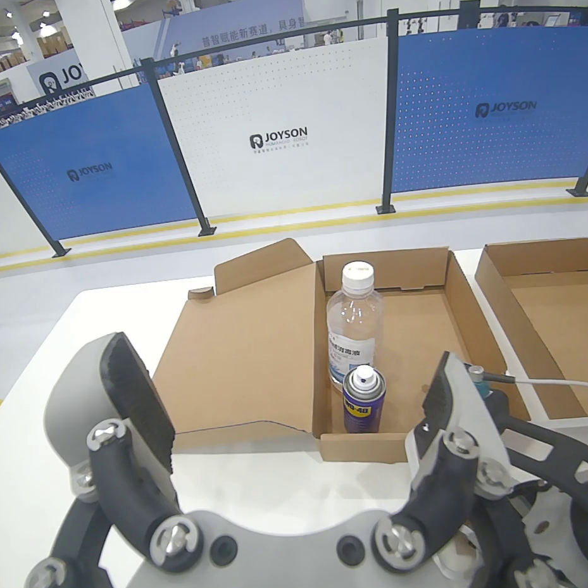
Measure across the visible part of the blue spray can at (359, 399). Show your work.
Real size ~ 4.1 cm
Edge pixels: (343, 399), (384, 399)
Size in the image = 384 - 343 = 41 px
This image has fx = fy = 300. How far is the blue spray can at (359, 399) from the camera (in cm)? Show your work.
Distance from the camera = focal length * real size / size in the image = 300 * 4.1 / 41 = 30.0 cm
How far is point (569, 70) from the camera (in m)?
1.62
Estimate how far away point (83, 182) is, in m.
2.34
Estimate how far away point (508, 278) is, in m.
0.50
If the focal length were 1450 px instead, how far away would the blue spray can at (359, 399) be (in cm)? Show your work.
Distance from the camera = focal length * real size / size in the image = 1450 * 4.1 / 41 = 145.0 cm
